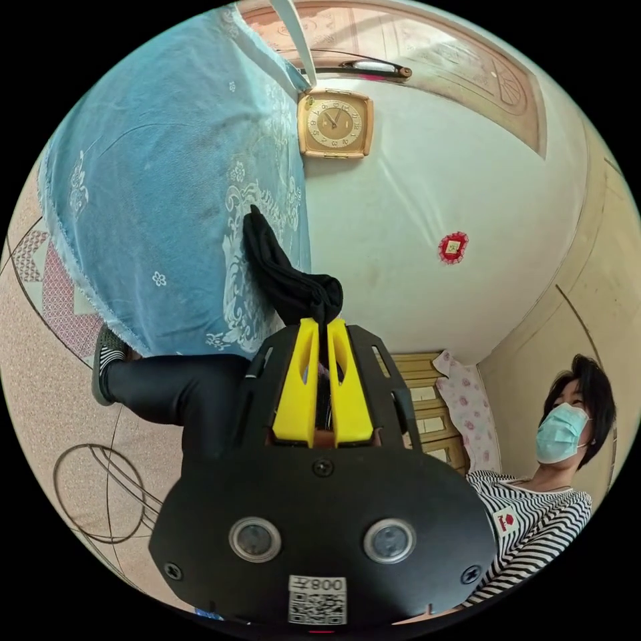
pixel (163, 244) distance to camera (metres)	0.19
pixel (228, 168) depth estimate (metres)	0.26
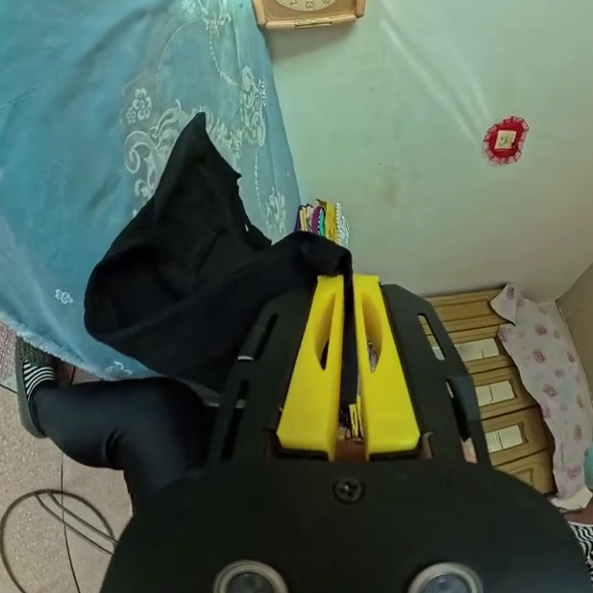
pixel (545, 257) distance to camera (metres)	1.92
pixel (322, 204) depth estimate (metres)	1.47
